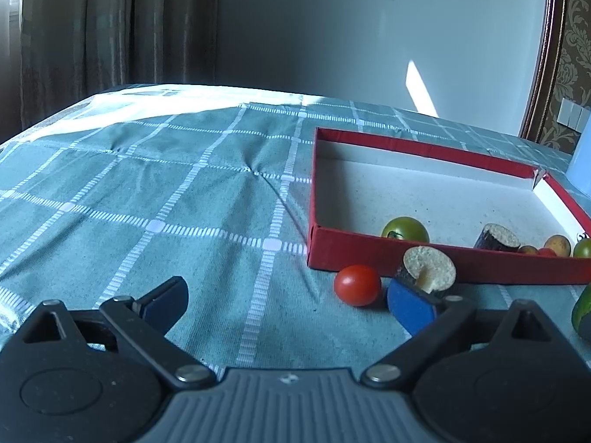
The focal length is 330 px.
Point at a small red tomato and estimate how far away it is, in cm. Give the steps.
Pixel: (357, 284)
Edge pixels: (333, 285), (381, 285)
Size in the image = 381 − 333 = 48 px
Physical size ≈ 2.7 cm
Distance = focal length × physical size ÷ size in the image = 330 × 2.7 ÷ 48 = 18.6 cm
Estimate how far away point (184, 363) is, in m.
0.064
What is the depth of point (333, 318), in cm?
17.3
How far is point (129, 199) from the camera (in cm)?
24.7
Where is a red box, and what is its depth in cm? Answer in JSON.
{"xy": [369, 179], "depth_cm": 31.8}
